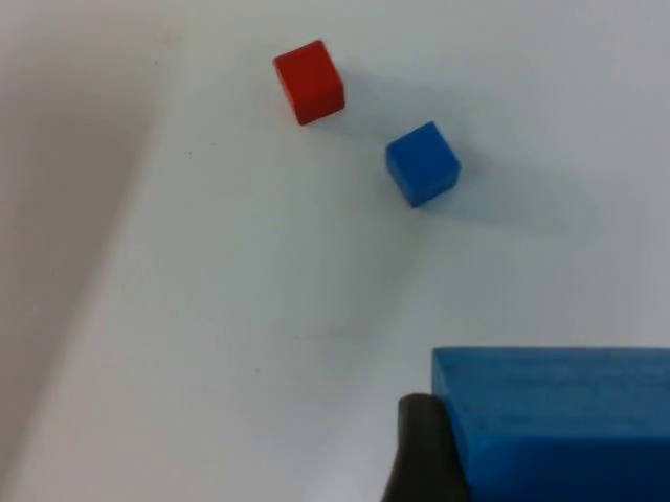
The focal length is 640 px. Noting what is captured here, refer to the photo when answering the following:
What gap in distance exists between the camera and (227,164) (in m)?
0.368

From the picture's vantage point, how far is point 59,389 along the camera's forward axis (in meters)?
0.341

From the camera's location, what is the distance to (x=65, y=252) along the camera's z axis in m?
0.359

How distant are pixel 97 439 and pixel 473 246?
22.3cm

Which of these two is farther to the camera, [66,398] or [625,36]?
[625,36]

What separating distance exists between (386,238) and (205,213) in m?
0.103

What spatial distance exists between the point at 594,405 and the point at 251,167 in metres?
0.289

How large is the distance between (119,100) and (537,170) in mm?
245

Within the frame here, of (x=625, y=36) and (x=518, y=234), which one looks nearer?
(x=518, y=234)

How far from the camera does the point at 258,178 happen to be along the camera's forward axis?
36.5 cm

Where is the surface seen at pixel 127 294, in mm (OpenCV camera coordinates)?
(-113, 14, 352)

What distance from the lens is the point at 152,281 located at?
0.353 m

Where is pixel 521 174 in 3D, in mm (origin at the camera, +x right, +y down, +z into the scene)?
(105, -53, 358)

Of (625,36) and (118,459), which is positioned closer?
(118,459)

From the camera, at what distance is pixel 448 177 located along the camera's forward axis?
33.5 cm

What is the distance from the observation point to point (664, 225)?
346 mm

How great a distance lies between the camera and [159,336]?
1.131 ft
